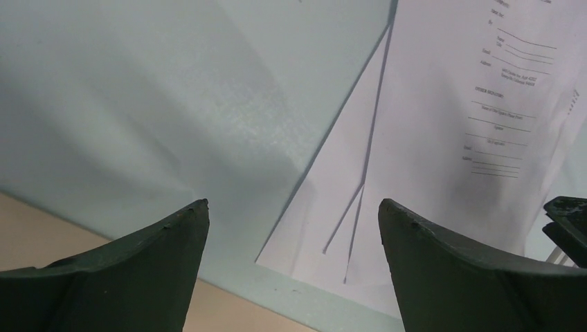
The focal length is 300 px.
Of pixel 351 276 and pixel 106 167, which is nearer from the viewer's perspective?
pixel 106 167

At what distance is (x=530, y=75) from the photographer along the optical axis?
264mm

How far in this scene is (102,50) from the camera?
0.131m

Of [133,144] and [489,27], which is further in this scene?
[489,27]

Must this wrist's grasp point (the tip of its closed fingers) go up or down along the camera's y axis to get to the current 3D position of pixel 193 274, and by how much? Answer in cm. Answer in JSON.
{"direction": "down", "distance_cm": 2.7}

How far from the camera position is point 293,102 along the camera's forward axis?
17.4 centimetres

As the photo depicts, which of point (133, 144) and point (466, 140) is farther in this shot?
point (466, 140)

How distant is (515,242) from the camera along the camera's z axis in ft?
0.990

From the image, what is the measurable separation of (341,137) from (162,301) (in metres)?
0.136

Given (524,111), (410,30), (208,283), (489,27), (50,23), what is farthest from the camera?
(524,111)

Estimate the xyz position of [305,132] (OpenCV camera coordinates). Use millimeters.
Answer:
(6, -21, 181)

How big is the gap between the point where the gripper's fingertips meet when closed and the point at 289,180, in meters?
0.034

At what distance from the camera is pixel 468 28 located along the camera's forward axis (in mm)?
222

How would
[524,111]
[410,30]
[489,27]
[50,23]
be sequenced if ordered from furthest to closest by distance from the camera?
[524,111], [489,27], [410,30], [50,23]

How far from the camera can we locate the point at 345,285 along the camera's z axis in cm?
21.5

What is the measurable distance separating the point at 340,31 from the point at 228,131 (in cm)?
9.1

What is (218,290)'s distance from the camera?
0.573 feet

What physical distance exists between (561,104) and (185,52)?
35.0 cm

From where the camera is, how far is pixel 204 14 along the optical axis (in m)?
0.146

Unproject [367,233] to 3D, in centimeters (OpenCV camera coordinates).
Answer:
(5.2, 4.9, 21.6)

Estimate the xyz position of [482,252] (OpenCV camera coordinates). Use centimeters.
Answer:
(5.0, 2.3, 7.9)

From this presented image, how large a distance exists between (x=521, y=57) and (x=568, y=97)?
9.2cm

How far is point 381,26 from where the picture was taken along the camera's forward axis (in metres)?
0.191

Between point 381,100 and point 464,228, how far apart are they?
0.149 m

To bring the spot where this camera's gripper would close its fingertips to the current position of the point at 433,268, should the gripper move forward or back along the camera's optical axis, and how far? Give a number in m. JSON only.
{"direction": "back", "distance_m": 0.060}

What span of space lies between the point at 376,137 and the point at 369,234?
7.0cm

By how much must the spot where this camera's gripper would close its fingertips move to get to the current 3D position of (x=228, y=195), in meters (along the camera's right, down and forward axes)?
(-0.036, -0.003, 0.018)
